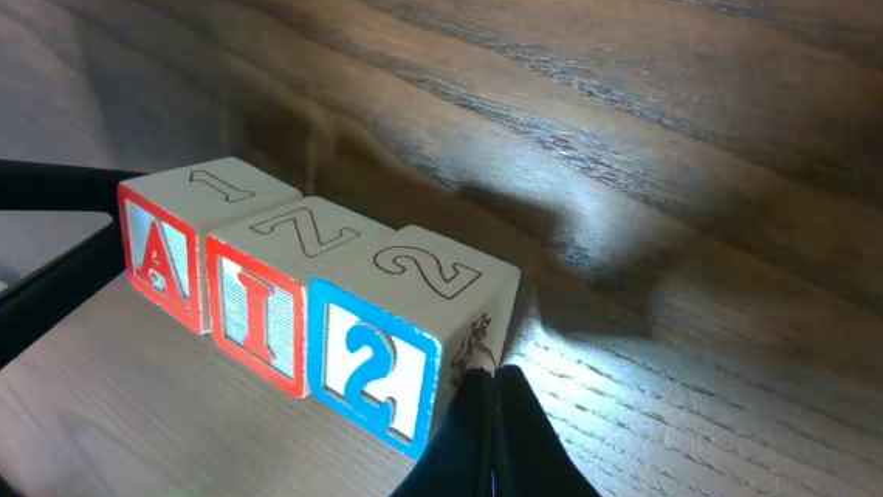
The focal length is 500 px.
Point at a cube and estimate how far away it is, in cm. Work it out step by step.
Location: (296, 243)
Endpoints: (234, 358), (319, 198)
Size in pixels = √((319 - 234)² + (358 - 198)²) = 181 px
Physical size ≈ 4.0 cm
Depth = focal length · physical size / size in pixels = 500 · 4.0 / 181 = 11.0 cm
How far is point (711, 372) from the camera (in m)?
0.091
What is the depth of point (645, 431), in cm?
10.2
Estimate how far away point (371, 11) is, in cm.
10.3
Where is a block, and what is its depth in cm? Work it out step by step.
Location: (178, 202)
Endpoints: (140, 292), (232, 158)
Size in pixels = √((232 - 140)² + (292 - 158)²) = 163 px
Physical size ≈ 4.0 cm
Depth = focal length · physical size / size in pixels = 500 · 4.0 / 163 = 12.3 cm
